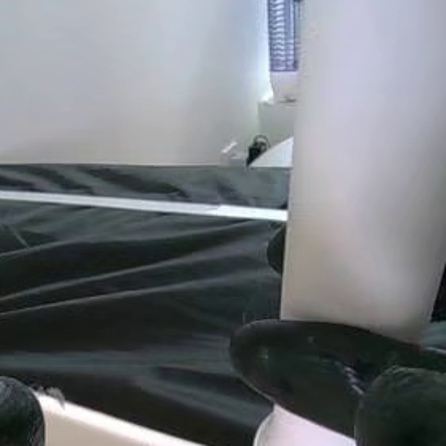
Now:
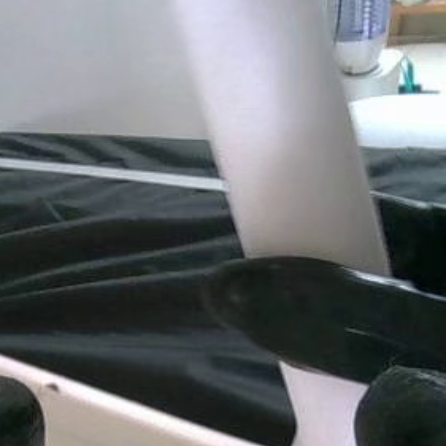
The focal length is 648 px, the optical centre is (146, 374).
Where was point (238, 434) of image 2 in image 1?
[192, 439]
